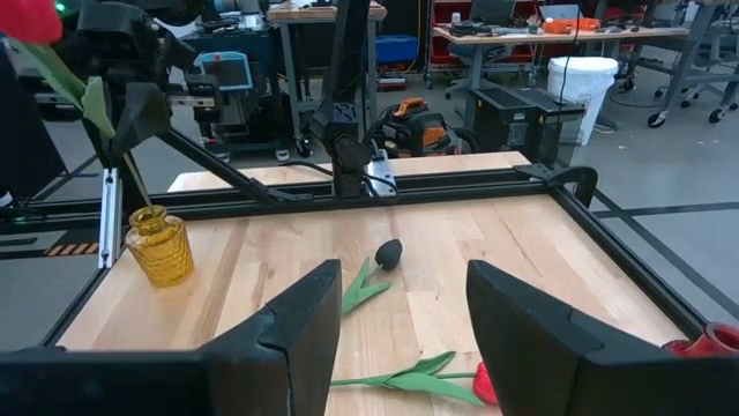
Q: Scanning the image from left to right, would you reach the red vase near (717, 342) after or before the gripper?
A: After.
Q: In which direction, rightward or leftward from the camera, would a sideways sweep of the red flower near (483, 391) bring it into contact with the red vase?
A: Rightward.
